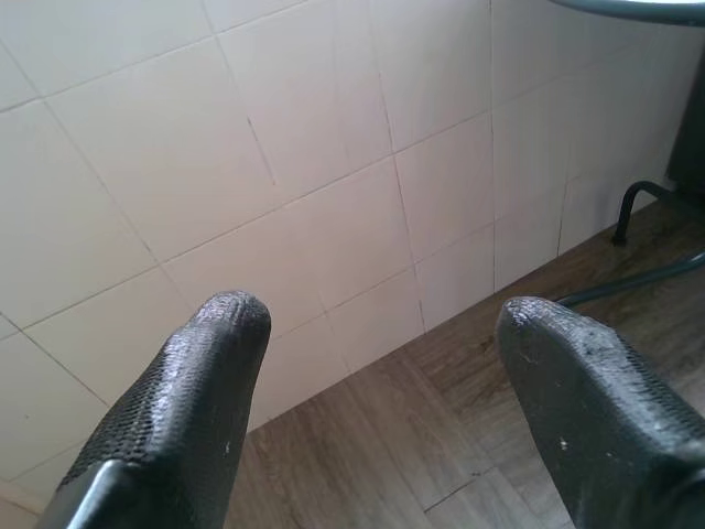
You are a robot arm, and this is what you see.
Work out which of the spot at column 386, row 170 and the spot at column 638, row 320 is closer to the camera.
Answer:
the spot at column 386, row 170
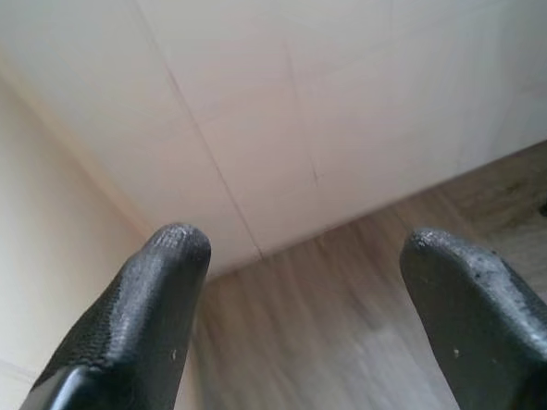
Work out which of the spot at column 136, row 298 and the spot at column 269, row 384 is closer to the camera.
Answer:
the spot at column 136, row 298
